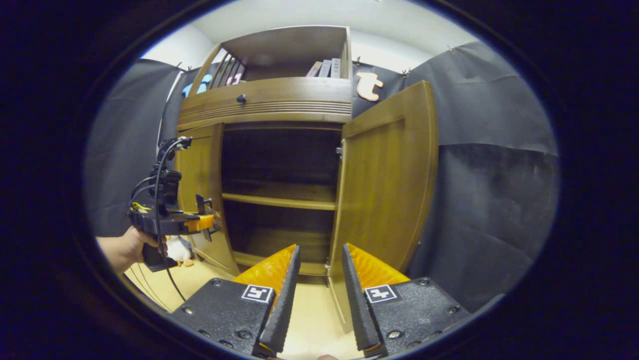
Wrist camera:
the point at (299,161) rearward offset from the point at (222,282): 58cm
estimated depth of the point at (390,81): 89cm
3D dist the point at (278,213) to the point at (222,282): 70cm
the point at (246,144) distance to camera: 63cm
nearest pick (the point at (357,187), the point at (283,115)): the point at (357,187)
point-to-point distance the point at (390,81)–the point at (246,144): 113cm
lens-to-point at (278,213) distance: 74cm
